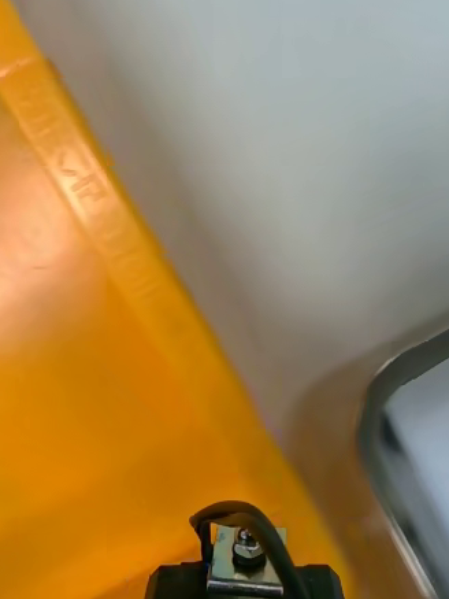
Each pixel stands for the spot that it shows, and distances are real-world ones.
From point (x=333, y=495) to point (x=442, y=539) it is 5.8cm.
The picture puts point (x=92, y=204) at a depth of 16.3cm.
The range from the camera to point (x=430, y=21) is 21.7cm.
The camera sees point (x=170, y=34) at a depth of 21.9cm.
